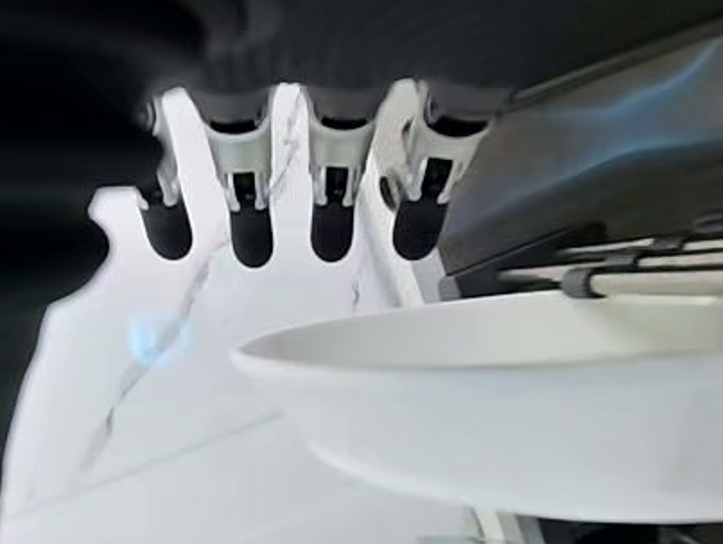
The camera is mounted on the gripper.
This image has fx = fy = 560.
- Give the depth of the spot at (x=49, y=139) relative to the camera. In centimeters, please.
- approximately 5.2 centimeters
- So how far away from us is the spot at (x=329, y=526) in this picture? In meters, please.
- approximately 0.494 meters
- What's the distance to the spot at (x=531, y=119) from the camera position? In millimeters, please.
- approximately 368 millimeters
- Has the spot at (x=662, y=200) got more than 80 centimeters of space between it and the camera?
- no
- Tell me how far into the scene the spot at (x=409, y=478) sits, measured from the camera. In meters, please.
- approximately 0.097 meters
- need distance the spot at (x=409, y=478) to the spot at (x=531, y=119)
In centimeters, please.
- approximately 31.0 centimeters
